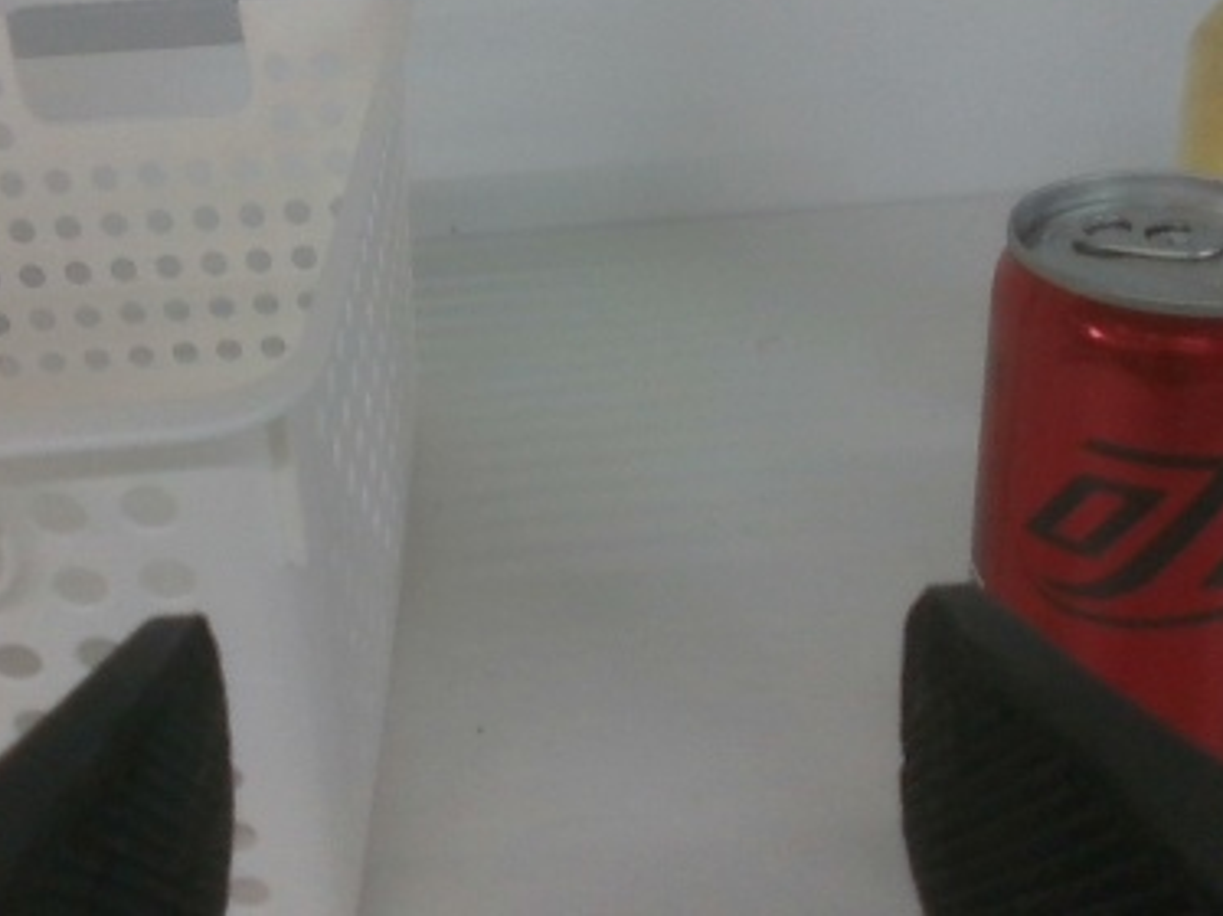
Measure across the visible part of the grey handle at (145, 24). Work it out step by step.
Physical size ≈ 6.8 cm
Edge pixels: (11, 35), (236, 18)
Apparent size = √((236 − 11)² + (35 − 18)²) = 226 px
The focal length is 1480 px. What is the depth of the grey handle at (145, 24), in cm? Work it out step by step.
Distance = focal length × physical size ÷ apparent size = 1480 × 6.8 ÷ 226 = 44.5 cm
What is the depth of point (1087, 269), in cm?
23.9
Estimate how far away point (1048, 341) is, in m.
0.24
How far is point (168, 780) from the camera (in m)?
0.10
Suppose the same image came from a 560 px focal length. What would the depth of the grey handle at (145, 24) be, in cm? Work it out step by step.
Distance = focal length × physical size ÷ apparent size = 560 × 6.8 ÷ 226 = 16.8 cm
